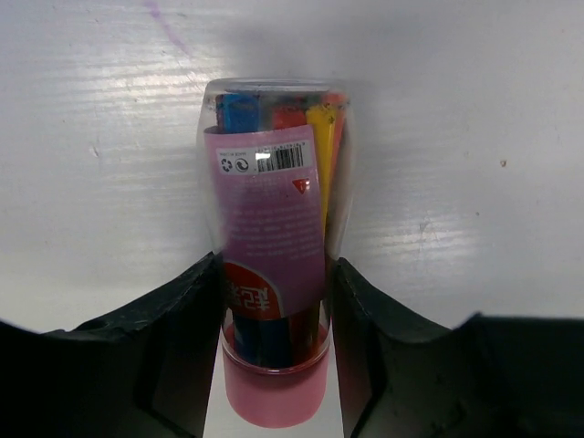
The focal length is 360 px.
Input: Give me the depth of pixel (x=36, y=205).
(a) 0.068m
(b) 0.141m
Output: b
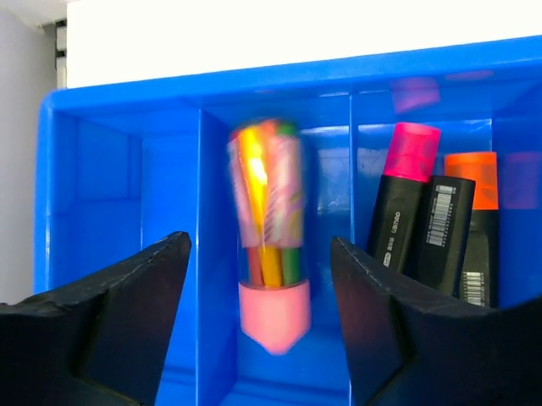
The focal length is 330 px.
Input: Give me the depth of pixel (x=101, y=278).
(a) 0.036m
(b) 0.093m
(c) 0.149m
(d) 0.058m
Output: b
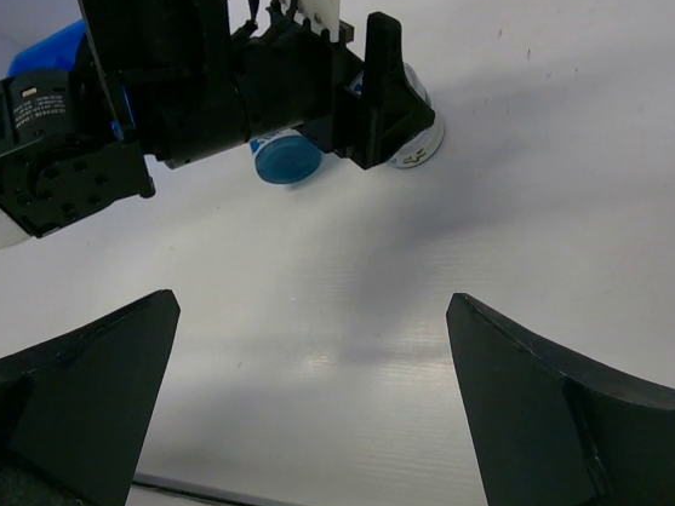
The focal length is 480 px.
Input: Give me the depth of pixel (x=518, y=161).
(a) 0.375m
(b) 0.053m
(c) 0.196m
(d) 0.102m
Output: a
